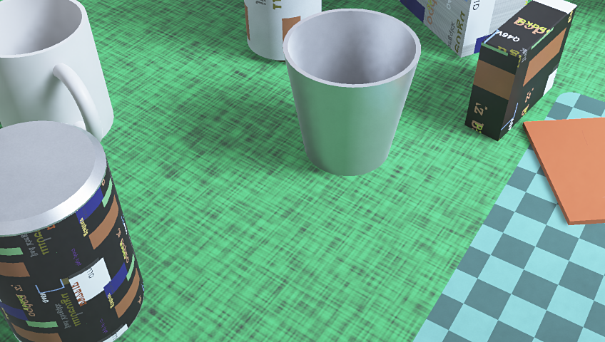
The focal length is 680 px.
measured distance the mug seen at (51, 67) to the surface at (58, 231) (cm):
16.8
farther from camera (the surface at (58, 231) vs the mug seen at (51, 67)):
mug seen at (51, 67)
the box seen at (518, 65) camera range (cm):
43.7
depth at the cup seen at (349, 112) (cm):
40.8
far object the surface at (330, 151) vs the surface at (287, 13):
surface at (287, 13)
distance camera to the surface at (376, 30) (cm):
45.2
